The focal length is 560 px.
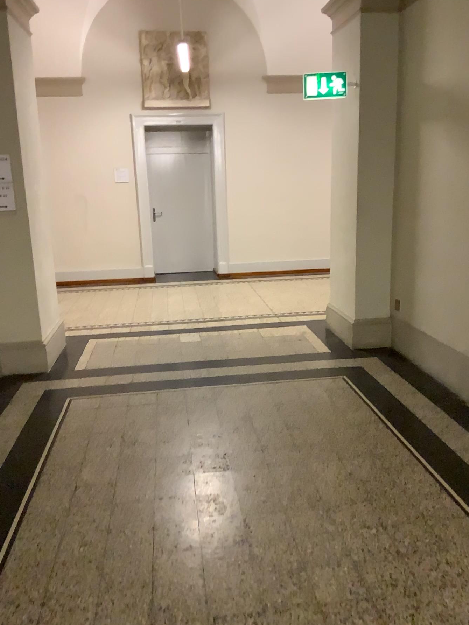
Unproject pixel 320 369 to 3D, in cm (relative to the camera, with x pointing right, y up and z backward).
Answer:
(68, -45, -444)

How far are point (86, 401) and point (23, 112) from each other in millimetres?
2325

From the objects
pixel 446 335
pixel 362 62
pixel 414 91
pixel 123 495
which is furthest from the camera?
pixel 362 62

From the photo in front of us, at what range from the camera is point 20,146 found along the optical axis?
434 cm

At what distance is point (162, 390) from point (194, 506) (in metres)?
1.51

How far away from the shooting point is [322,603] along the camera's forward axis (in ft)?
6.73

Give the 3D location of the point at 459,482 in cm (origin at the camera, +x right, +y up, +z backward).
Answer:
(112, -85, -278)

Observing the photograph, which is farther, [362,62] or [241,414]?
[362,62]

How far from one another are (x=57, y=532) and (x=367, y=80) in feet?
13.2

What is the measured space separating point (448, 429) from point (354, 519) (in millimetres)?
1119

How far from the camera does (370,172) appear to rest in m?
4.71

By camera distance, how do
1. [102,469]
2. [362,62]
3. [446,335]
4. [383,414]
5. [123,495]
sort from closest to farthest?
1. [123,495]
2. [102,469]
3. [383,414]
4. [446,335]
5. [362,62]

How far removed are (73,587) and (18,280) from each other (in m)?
2.95

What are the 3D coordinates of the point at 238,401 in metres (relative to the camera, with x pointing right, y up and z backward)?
(0.03, -0.61, -3.87)

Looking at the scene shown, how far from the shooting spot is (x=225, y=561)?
2.29 metres

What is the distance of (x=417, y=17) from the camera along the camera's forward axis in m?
4.13

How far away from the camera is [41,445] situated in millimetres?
3313

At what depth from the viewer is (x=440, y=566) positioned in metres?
2.21

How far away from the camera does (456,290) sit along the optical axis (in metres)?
3.77

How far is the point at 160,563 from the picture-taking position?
7.49 ft

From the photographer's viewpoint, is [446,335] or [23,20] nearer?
[446,335]

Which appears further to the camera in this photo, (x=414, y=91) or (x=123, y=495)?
(x=414, y=91)

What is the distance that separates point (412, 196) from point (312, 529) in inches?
117
